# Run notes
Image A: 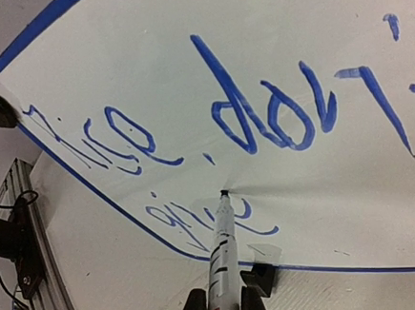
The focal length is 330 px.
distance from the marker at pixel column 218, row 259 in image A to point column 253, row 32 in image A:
77 millimetres
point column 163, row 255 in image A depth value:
319 millimetres
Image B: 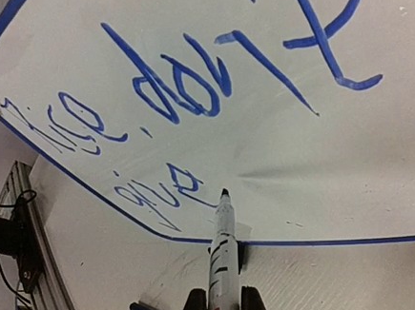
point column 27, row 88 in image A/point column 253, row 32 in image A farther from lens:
point column 27, row 88 in image A
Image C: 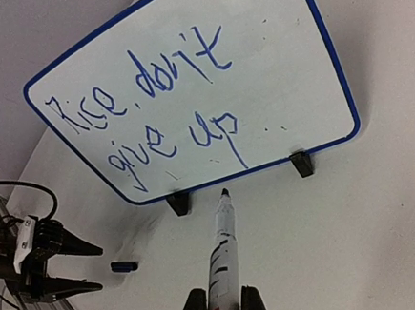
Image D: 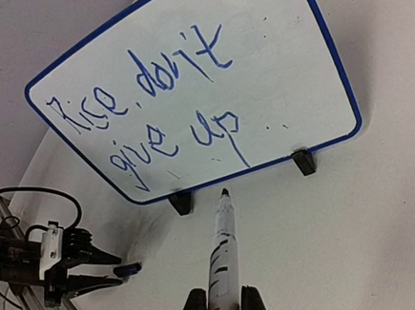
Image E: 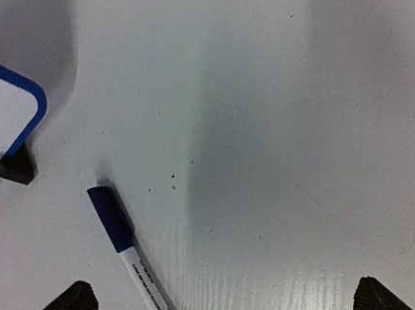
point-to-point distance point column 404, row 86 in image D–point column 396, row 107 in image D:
30 millimetres
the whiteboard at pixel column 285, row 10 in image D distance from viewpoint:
228 millimetres
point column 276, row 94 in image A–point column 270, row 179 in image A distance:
48 millimetres
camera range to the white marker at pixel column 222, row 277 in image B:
104 millimetres
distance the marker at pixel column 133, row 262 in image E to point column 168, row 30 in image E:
137 millimetres
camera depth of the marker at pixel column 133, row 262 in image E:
186 millimetres
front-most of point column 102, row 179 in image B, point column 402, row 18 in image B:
point column 402, row 18 in image B
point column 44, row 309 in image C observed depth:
456 millimetres
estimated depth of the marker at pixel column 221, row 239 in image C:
120 millimetres
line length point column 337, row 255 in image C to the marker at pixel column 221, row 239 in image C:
212 millimetres
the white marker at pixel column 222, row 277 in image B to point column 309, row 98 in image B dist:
65 millimetres
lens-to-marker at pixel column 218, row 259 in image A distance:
113 millimetres
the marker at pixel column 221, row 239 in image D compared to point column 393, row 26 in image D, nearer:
the marker at pixel column 221, row 239 in image D
